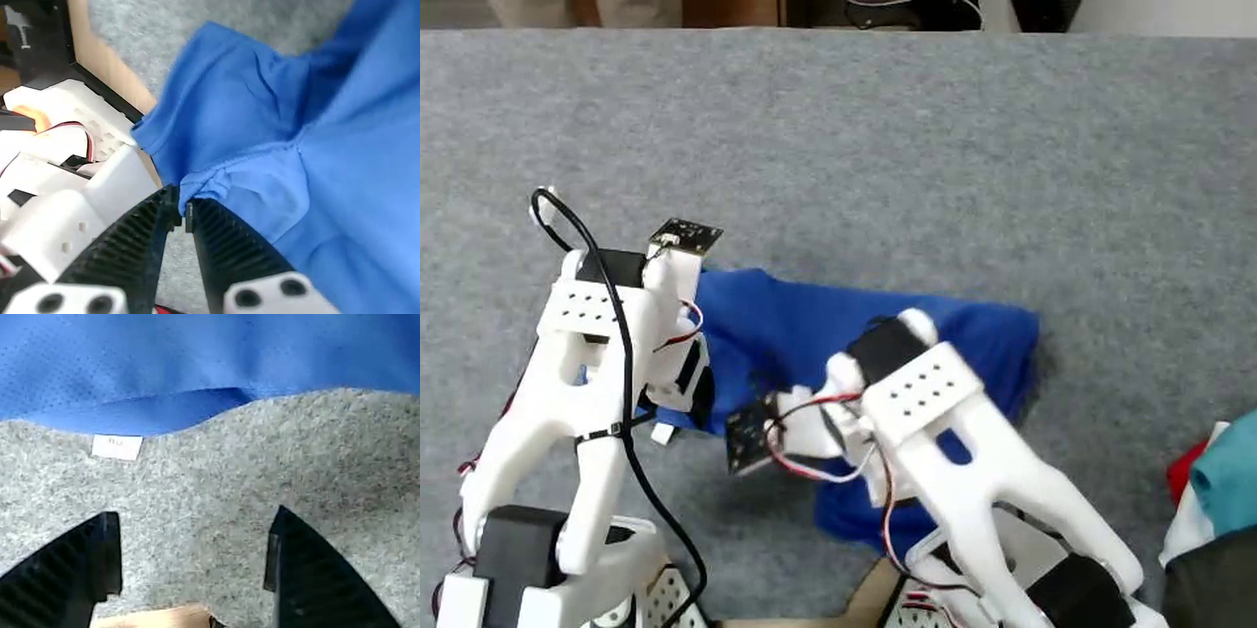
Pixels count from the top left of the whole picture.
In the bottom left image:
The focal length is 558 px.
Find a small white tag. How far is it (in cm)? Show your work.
Location: (118, 446)
Edges: (92, 446), (139, 449)
Size in pixels = sqrt((139 - 92)^2 + (449 - 446)^2) = 47 px
Real size: about 1.4 cm
Depth = focal length * real size / size in pixels = 558 * 1.4 / 47 = 16.6 cm
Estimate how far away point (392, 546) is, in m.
0.19
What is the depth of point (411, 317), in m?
0.14
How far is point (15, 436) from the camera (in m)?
0.16
